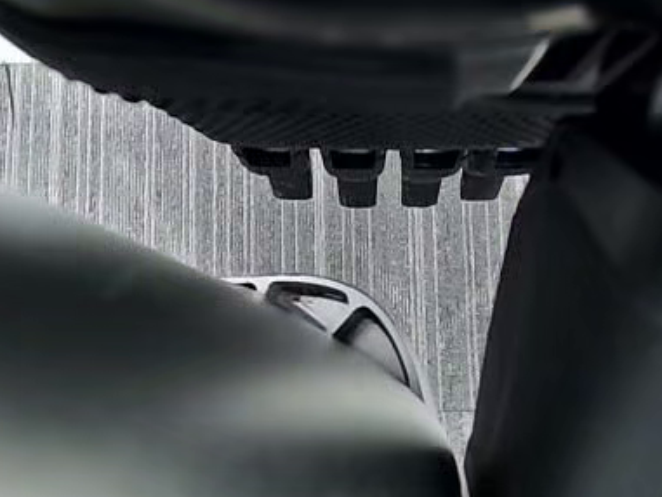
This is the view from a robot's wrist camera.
> Point (x=169, y=7) and point (x=52, y=157): how much farther off is the second one?
about 594 millimeters
> Give the depth of point (x=73, y=200) relative to the camera.
about 632 millimeters
> How far away from the viewer does point (x=86, y=489) sit?
about 48 millimeters
> Does point (x=54, y=181) appear closer to the camera than point (x=14, y=261) in this picture? Yes or no?
no
